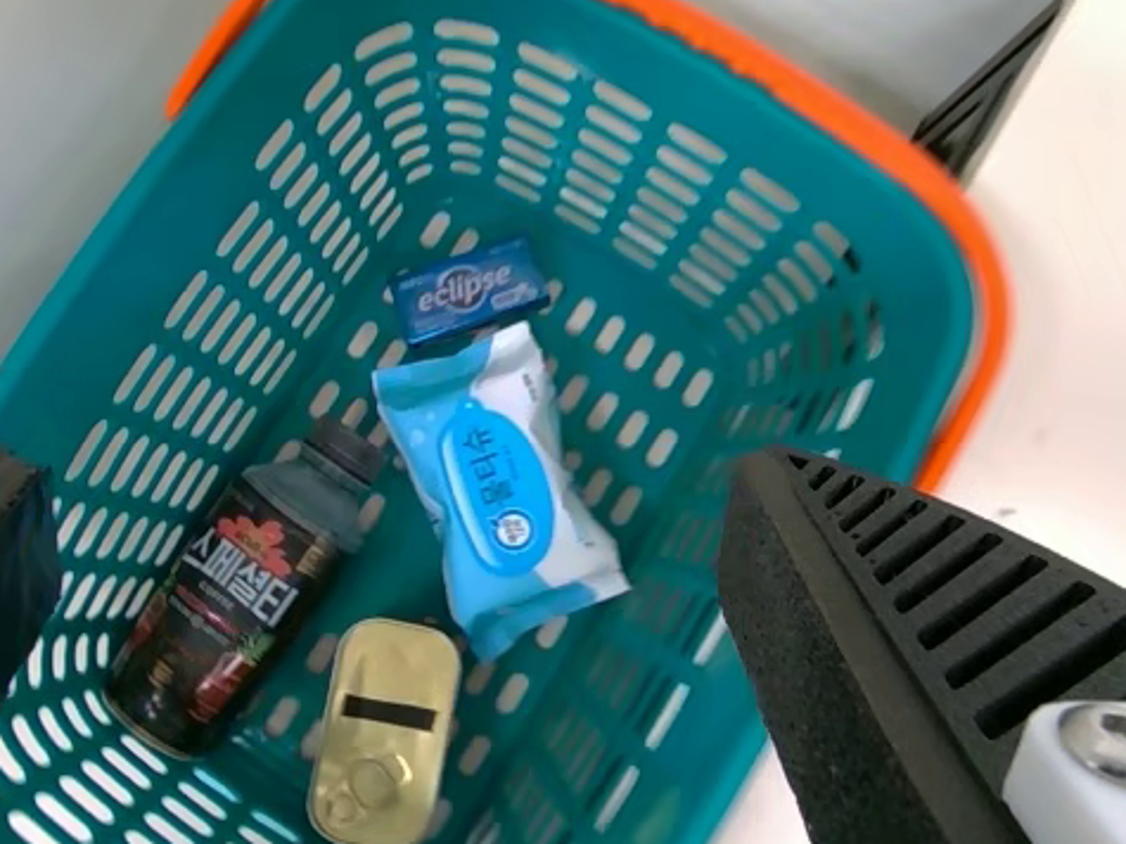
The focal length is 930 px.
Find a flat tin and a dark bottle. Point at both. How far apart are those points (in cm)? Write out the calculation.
Flat tin: at (385, 733), depth ≈ 41.5 cm
Dark bottle: at (238, 586), depth ≈ 40.6 cm
Offset in the image plane ≈ 9.3 cm
Depth offset = 41.5 − 40.6 = 0.9 cm
Straight-line distance = √(offset in the image plane² + depth offset²) = √(9.3² + 0.9²) = 9.3 cm
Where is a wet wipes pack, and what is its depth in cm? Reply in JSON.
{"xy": [506, 480], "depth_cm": 42.0}
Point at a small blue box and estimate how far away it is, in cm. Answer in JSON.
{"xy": [470, 288], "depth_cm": 47.0}
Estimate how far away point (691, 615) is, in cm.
35.1
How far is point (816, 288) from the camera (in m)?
0.376
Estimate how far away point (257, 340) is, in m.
0.417
